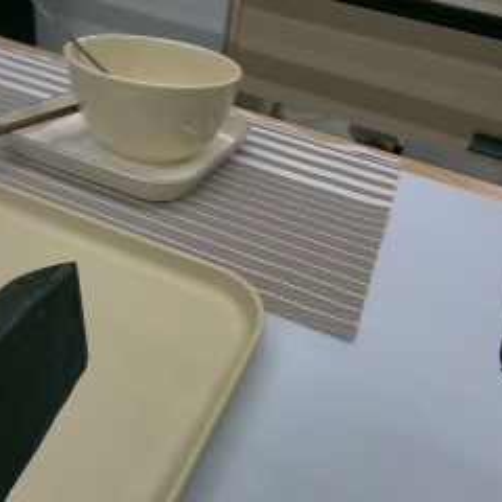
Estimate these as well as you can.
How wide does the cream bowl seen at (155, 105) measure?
Probably around 10 cm.
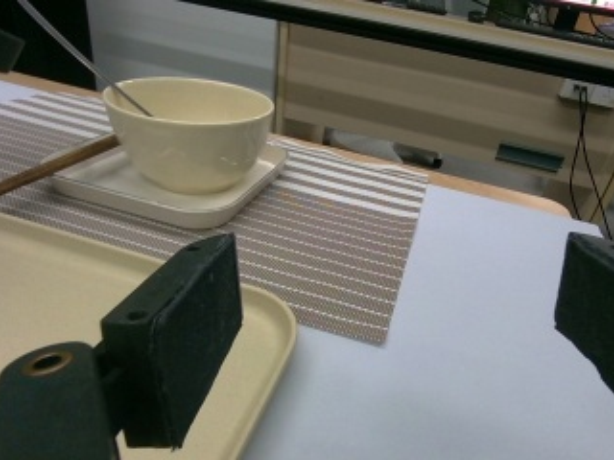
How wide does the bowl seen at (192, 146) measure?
Probably around 10 cm.
